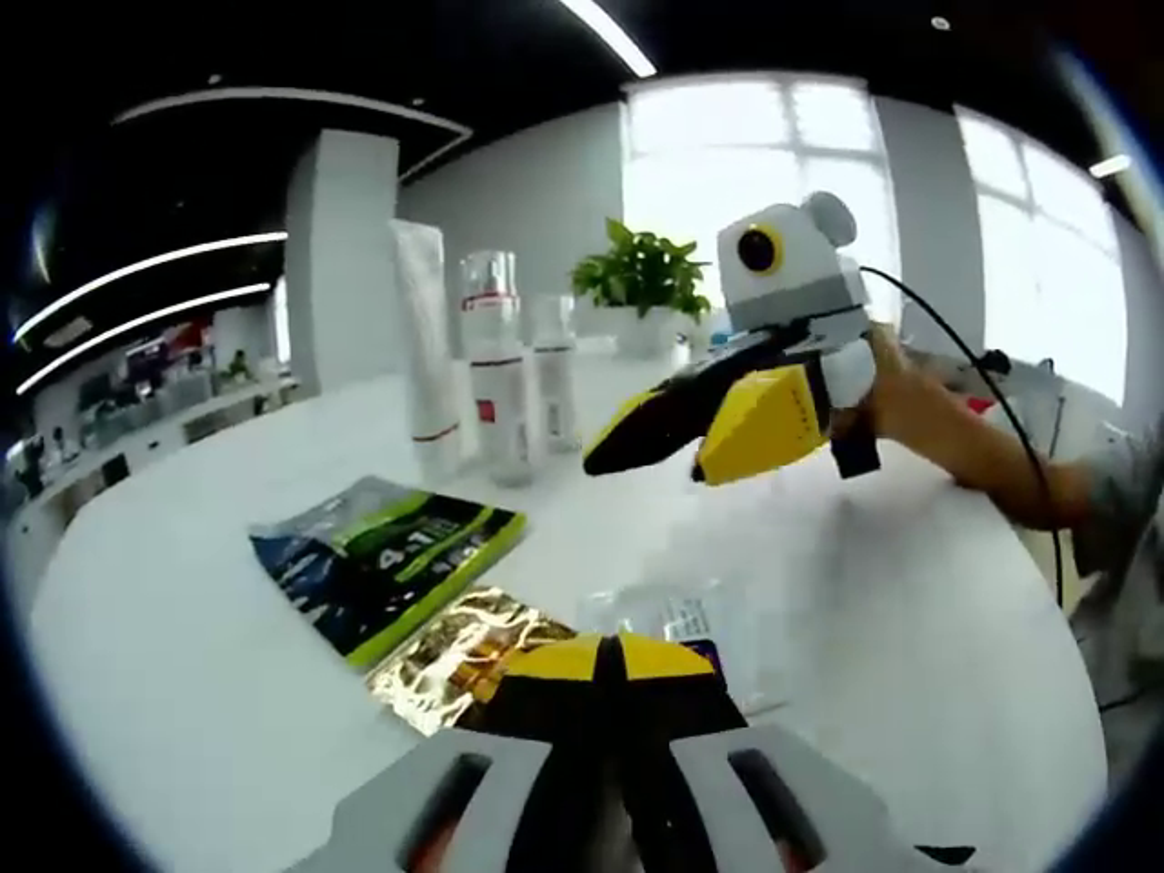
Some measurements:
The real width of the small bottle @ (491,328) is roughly 3.4 centimeters.
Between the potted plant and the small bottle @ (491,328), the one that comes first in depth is the small bottle.
